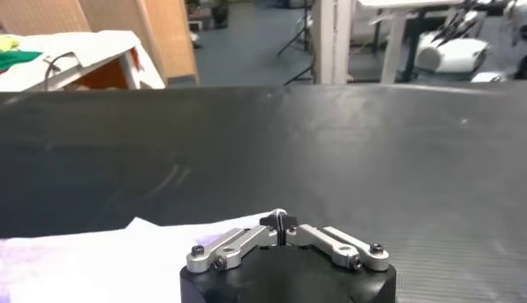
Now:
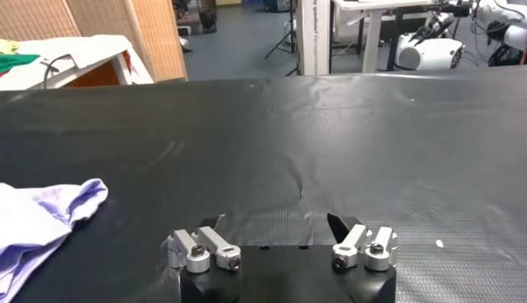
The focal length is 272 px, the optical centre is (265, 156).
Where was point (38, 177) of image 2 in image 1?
[18, 205]
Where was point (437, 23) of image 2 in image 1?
[463, 23]
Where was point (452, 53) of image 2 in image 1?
[475, 54]
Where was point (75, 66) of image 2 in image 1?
[79, 64]
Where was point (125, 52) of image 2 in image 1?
[133, 49]
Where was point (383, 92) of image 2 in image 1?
[426, 109]
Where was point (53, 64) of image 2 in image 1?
[55, 62]
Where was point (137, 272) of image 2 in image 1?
out of view
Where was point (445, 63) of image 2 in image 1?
[467, 65]
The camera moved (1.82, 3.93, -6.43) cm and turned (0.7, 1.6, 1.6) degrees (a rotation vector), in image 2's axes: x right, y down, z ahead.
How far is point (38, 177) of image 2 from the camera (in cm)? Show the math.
Same point in image 1: (18, 205)
Lens distortion: small
Corrected for the turn = (18, 205) rotated by (-0.7, -1.6, -1.6) degrees = (5, 217)
Disparity in y = 217 − 177 = 40 px
Pixels from centre = 217 − 156 = 61 px
Depth = (focal length × move down − pixels from centre × move ahead) ÷ disparity = (272 × 3.93 − 61 × (-6.43)) ÷ 40 = (1068.96 − (-392.23)) ÷ 40 = 1461.19 ÷ 40 = 36.5 cm
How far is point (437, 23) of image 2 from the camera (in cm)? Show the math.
Same point in image 1: (463, 23)
Lens distortion: small
Corrected for the turn = (463, 23) rotated by (-0.7, -1.6, -1.6) degrees = (447, 24)
Disparity in x = 447 − 437 = 10 px
Pixels from centre = 447 − 265 = 182 px
Depth = (focal length × move right − pixels from centre × move ahead) ÷ disparity = (272 × 1.82 − 182 × (-6.43)) ÷ 10 = (495.04 − (-1170.26)) ÷ 10 = 1665.3 ÷ 10 = 166.5 cm
